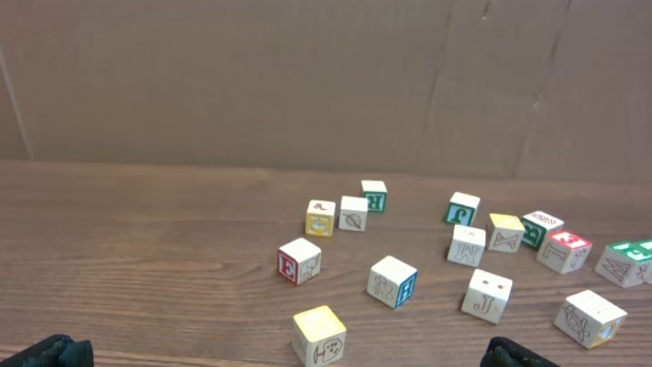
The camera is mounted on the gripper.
Operator: Which way would a fan aimed from the blue-edged cube located at (393, 275) at the pale cube located at (590, 320) push the air, left or right as seen by the camera?
Robot: right
Operator: Which side of the blue-edged cube located at (393, 275), left or right from the camera's view, is farther from the pale cube located at (590, 320) for a hand to reach in?
Robot: left
